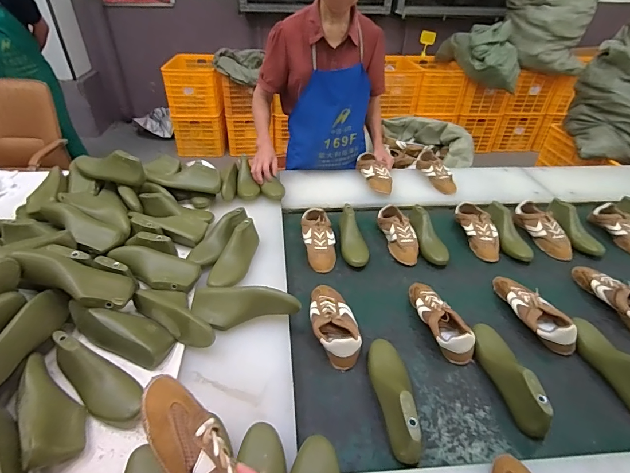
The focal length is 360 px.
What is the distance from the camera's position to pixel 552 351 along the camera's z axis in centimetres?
86.9

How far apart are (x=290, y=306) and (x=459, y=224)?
0.70 metres

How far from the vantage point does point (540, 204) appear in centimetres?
133.7

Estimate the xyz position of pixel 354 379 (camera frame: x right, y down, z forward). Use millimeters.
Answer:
(84, 307, 786)

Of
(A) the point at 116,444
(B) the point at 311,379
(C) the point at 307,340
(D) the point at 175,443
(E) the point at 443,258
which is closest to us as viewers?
(D) the point at 175,443

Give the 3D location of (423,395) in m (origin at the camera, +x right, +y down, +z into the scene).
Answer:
(0.224, 0.327, 0.758)

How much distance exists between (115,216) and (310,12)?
2.928 ft

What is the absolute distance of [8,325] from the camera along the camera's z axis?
664 mm

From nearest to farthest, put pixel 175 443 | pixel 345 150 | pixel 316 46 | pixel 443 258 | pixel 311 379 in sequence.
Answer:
pixel 175 443 < pixel 311 379 < pixel 443 258 < pixel 316 46 < pixel 345 150

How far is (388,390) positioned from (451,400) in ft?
0.48

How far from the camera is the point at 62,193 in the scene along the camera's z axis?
40.06 inches

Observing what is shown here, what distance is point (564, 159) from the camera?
1.99m

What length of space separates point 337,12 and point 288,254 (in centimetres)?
80.2

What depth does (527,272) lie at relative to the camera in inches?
43.11

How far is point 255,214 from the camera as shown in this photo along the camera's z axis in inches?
46.87

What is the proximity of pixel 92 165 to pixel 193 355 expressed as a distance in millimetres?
732

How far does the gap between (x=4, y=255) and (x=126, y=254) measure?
24.2cm

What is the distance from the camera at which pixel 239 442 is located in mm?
607

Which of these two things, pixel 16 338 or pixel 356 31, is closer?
pixel 16 338

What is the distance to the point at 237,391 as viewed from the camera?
2.313 feet

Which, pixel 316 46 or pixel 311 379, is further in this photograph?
pixel 316 46

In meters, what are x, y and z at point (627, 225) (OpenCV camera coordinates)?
(1.008, -0.034, 1.203)
